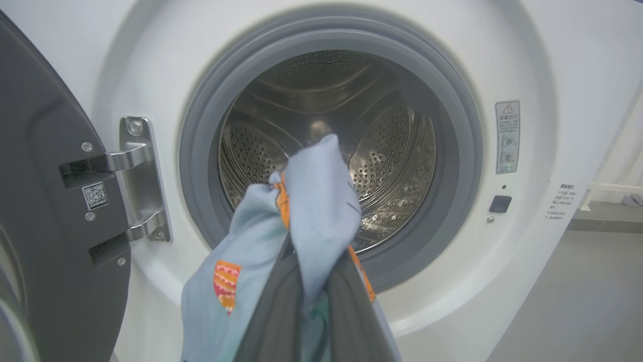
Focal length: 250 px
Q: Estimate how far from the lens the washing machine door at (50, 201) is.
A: I'd estimate 15.3 cm.
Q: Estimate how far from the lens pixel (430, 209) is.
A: I'd estimate 31.0 cm.
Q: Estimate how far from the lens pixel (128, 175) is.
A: I'd estimate 22.2 cm.
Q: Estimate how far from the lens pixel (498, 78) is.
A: I'd estimate 22.2 cm.
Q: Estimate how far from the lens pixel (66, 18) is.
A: I'd estimate 16.4 cm.
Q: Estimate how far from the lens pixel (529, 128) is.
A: I'd estimate 24.3 cm.
